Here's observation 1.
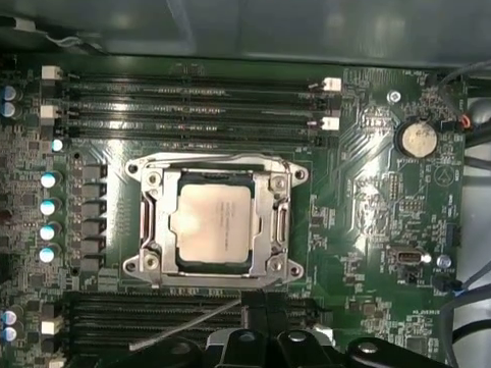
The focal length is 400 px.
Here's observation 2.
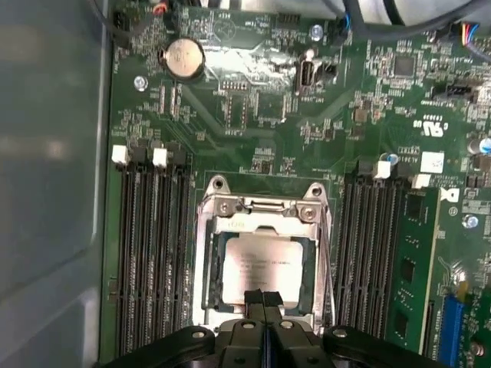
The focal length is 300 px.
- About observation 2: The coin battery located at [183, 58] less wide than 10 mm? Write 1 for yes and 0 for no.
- 0
